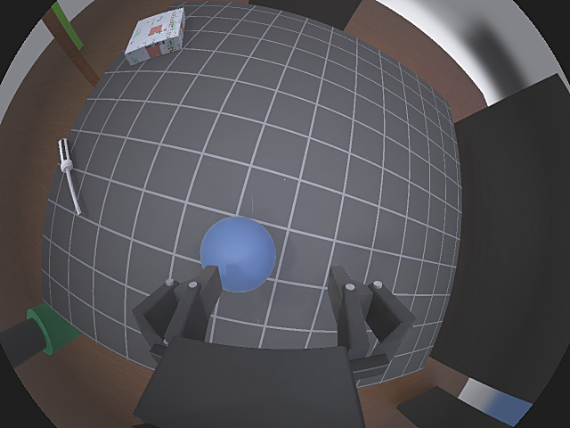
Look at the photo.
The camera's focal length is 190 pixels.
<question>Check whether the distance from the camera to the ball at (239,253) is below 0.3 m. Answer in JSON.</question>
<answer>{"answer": true}</answer>
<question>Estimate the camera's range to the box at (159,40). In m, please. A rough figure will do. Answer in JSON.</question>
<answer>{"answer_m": 0.16}</answer>
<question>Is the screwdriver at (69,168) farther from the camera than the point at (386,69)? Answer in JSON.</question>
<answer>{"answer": false}</answer>
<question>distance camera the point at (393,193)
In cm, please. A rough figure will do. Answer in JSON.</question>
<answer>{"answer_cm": 25}</answer>
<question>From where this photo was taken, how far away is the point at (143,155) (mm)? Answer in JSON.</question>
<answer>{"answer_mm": 181}</answer>
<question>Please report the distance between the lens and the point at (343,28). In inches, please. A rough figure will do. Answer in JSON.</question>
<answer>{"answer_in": 43}</answer>
